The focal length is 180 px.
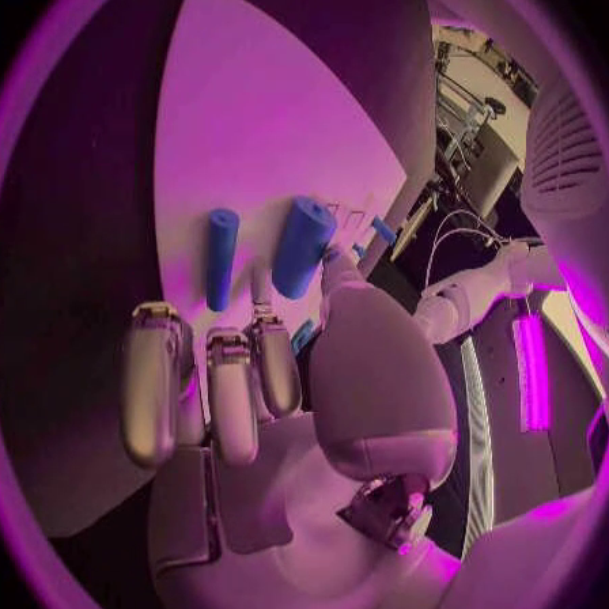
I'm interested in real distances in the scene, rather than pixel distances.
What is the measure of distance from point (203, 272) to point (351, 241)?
7.83 inches

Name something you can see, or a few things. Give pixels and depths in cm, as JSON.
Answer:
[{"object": "slimmer blue peg", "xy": [222, 257], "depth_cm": 8.2}, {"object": "blue cylinder", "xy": [303, 246], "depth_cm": 12.3}]

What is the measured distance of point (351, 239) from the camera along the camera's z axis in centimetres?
23.8

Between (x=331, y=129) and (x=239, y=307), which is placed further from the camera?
(x=239, y=307)

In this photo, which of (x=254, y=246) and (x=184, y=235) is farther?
(x=254, y=246)

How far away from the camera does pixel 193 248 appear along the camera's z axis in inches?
3.28

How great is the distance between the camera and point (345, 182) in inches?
5.95

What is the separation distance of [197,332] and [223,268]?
0.207 ft

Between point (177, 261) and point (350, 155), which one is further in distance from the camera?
point (350, 155)

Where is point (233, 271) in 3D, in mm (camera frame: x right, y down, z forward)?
(-48, -18, 118)

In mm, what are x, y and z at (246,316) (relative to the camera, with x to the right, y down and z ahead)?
(-54, 9, 167)

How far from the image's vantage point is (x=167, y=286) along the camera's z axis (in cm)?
8.2

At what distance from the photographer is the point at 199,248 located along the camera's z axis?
8.6 cm

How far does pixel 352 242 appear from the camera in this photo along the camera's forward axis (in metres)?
0.25

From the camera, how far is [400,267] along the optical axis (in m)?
2.23

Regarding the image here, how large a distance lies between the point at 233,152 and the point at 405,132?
0.23 meters

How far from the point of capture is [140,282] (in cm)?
7.0

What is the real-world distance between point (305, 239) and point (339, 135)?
2.62 inches
